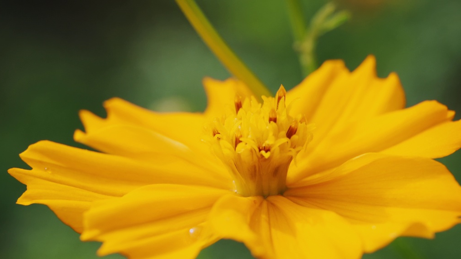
the flower petal @ (x=94, y=178) observed depth (m): 0.101
the yellow cosmos flower @ (x=260, y=175) observed depth (m): 0.101
3D dist the yellow cosmos flower @ (x=260, y=175) to the flower petal @ (x=94, y=178) (m): 0.020
length estimate for the flower petal @ (x=94, y=178) (m): 0.026
